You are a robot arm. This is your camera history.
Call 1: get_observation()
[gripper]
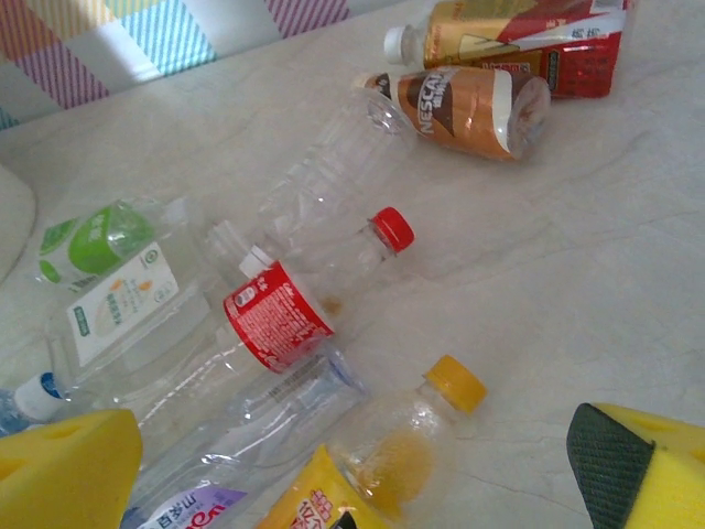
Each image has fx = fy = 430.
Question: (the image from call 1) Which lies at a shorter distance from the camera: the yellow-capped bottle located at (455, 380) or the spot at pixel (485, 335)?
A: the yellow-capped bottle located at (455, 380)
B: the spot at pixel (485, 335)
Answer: A

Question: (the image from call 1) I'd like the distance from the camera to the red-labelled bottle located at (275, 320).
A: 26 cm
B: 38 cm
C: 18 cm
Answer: A

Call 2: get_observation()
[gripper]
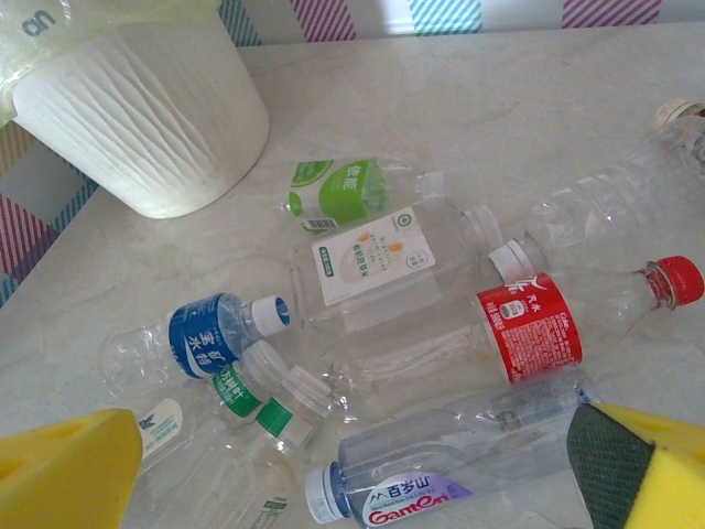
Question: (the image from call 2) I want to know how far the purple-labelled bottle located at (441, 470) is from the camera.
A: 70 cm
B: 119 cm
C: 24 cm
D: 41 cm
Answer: C

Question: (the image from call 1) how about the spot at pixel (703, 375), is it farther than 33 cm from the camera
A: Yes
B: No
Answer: B

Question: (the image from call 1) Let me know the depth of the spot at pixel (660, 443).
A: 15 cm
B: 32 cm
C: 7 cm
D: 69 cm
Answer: C

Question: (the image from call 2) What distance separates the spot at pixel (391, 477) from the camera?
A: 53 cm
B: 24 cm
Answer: B

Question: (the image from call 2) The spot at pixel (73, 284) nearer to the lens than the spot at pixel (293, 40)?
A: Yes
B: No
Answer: A

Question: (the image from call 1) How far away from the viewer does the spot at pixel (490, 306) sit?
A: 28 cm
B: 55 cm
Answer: A

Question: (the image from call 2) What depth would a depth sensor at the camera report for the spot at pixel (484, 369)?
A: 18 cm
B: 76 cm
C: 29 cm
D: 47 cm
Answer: C

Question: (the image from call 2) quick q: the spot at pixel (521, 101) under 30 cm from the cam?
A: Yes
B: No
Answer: B

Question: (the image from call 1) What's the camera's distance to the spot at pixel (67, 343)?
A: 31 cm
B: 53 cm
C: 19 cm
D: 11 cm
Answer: A

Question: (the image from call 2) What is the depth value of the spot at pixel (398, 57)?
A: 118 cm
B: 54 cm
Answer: B

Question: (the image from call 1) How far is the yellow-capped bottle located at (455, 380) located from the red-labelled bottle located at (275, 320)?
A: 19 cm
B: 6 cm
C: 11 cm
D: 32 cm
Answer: C

